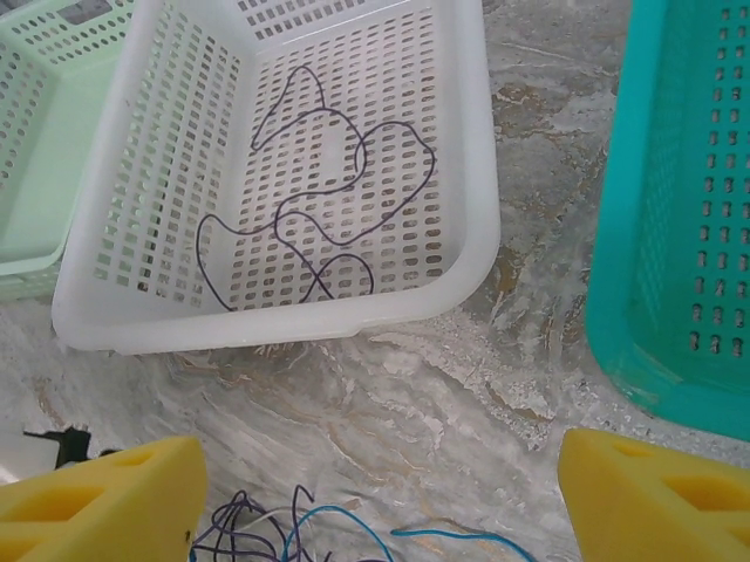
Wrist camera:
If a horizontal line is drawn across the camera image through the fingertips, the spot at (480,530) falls below it.
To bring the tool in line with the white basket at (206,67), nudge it left.
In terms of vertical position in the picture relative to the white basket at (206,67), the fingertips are further down.
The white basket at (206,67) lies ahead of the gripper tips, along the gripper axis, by 36.7 cm.
